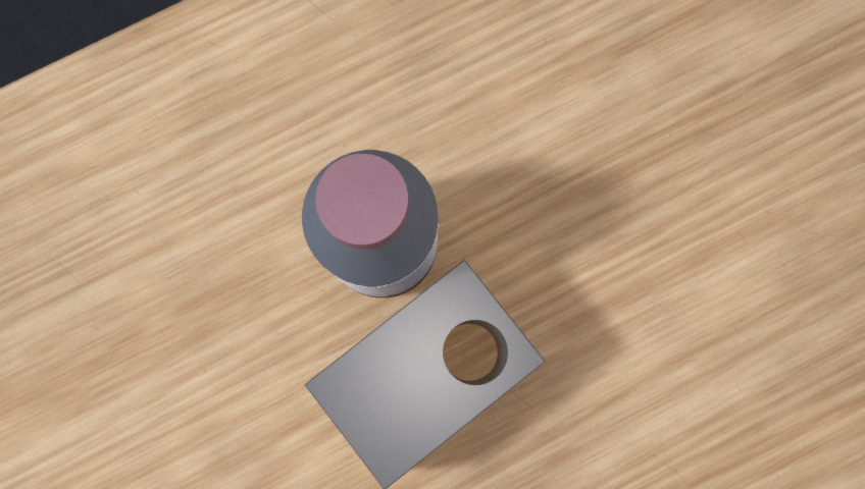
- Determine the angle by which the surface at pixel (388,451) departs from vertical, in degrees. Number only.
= 90
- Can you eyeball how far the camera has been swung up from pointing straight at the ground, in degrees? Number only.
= 7
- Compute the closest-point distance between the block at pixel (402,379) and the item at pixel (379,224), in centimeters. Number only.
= 0.7
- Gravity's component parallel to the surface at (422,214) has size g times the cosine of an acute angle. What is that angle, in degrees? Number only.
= 26
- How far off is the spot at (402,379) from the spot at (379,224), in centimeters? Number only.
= 8.4
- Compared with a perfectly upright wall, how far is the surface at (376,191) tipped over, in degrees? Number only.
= 90
